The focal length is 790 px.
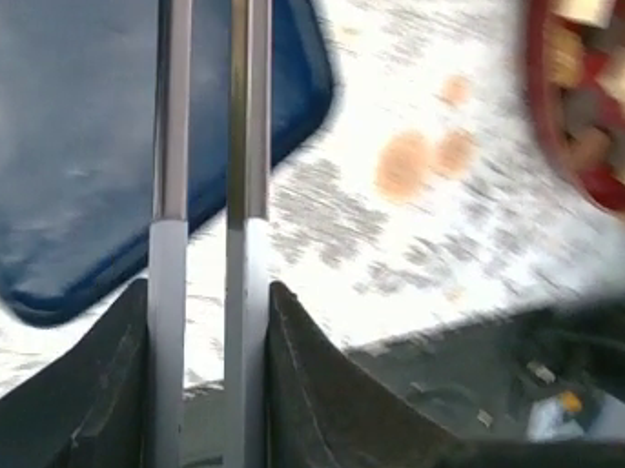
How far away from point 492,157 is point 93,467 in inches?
17.50

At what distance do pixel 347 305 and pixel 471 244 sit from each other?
102 mm

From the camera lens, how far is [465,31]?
43.6 cm

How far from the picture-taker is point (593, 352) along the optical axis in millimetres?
608

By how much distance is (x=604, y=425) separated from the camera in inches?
27.39

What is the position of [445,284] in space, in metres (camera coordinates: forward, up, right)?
(0.503, -0.031, 0.080)

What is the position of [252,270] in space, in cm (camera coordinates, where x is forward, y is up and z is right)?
(11.6, -0.5, -0.9)

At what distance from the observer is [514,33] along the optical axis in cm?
46.3

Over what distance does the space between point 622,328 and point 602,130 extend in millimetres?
163

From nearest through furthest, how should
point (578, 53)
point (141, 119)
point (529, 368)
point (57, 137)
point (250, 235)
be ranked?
point (250, 235)
point (57, 137)
point (141, 119)
point (578, 53)
point (529, 368)

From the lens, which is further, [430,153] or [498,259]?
[498,259]

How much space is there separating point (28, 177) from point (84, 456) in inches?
10.10

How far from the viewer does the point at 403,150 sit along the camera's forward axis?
43.7 centimetres

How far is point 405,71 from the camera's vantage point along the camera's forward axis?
0.42 m

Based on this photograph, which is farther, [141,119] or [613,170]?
[613,170]

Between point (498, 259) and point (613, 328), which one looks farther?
point (613, 328)

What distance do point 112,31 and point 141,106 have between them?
0.03m

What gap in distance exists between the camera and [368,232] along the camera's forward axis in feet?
1.45

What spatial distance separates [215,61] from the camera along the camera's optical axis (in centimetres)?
33.6

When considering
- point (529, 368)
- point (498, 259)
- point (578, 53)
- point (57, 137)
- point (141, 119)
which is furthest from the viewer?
point (529, 368)

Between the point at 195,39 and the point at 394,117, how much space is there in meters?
0.13

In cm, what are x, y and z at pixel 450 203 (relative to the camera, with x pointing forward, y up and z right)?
(47.9, 1.9, 8.0)

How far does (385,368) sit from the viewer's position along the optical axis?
491 mm
